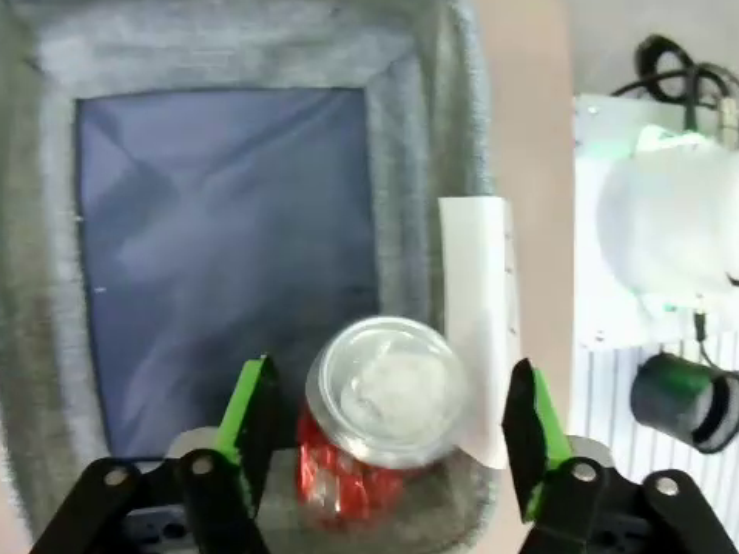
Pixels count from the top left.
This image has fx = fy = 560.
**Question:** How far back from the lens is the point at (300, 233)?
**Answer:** 0.24 m from the camera.

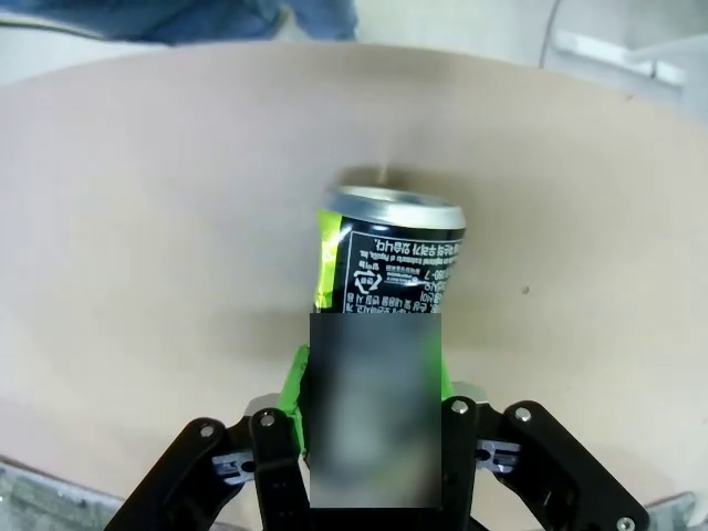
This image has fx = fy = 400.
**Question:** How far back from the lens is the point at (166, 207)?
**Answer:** 0.15 m from the camera.

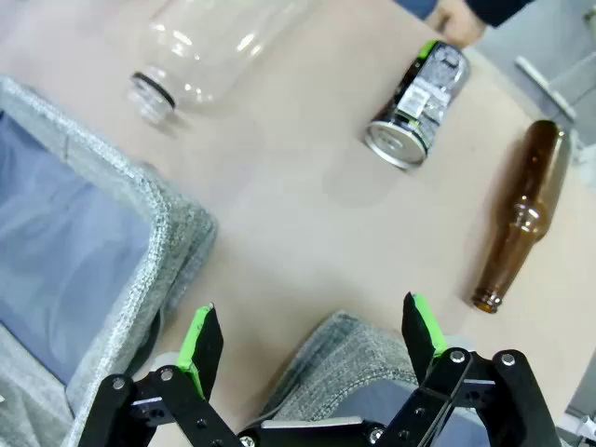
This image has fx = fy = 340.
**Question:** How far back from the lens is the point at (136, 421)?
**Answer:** 0.09 m from the camera.

